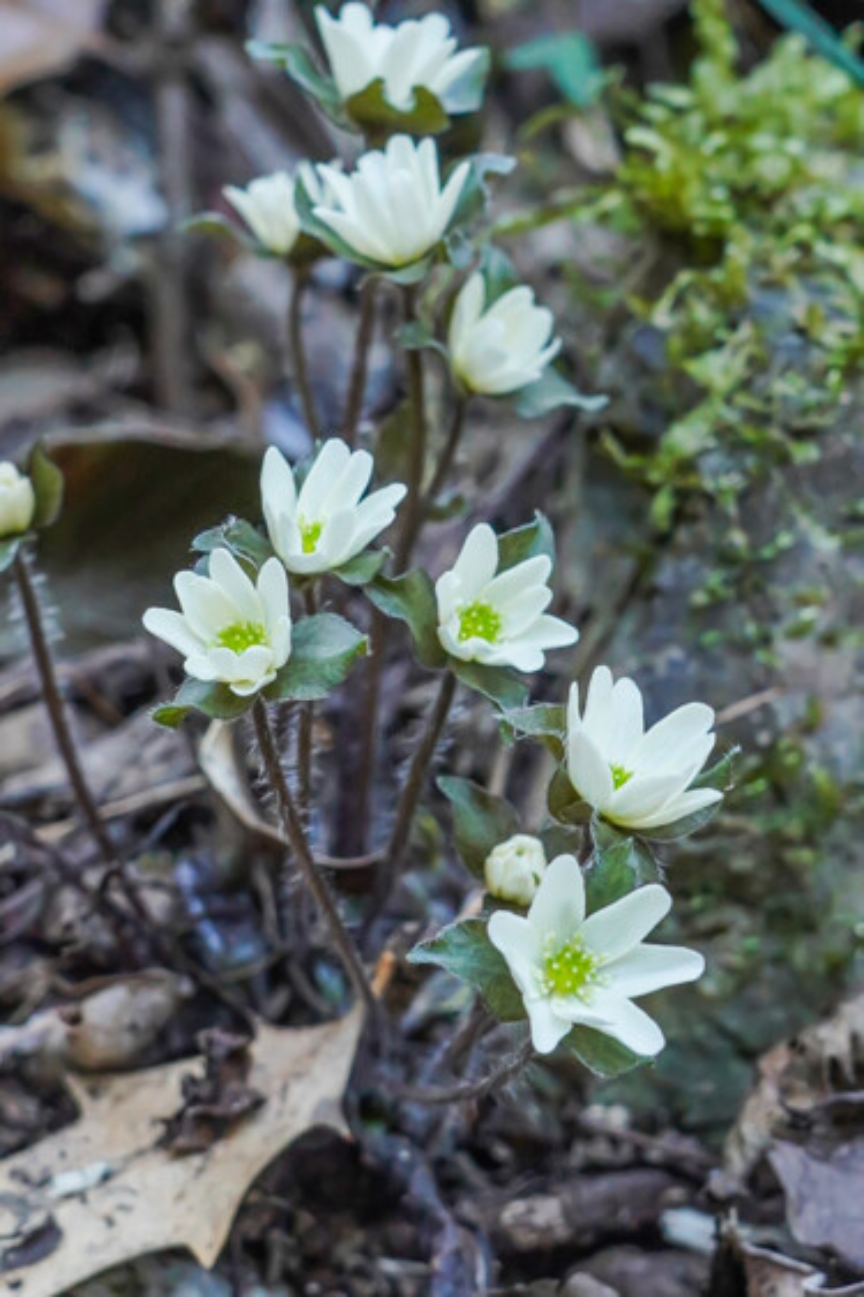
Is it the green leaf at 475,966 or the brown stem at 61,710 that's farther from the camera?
It would be the brown stem.

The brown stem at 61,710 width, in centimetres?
I'd put it at 0.2 cm.

